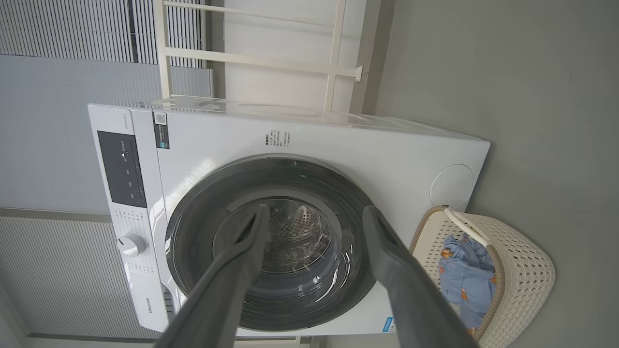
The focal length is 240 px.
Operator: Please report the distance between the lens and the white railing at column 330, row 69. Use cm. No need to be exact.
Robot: The camera is 104 centimetres from the white railing at column 330, row 69.
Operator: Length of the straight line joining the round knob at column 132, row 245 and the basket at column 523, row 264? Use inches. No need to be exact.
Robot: Close to 28 inches.
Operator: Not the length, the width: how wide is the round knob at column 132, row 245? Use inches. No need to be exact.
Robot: roughly 2 inches
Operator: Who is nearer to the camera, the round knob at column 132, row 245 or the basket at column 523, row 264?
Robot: It's the basket.
